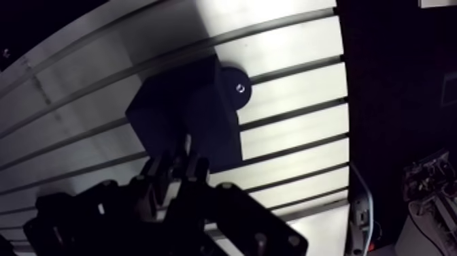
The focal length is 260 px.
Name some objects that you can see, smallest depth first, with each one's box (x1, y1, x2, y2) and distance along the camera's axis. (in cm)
1. dark blue box: [126, 55, 242, 170]; 19.2 cm
2. black round disc: [222, 67, 252, 110]; 24.3 cm

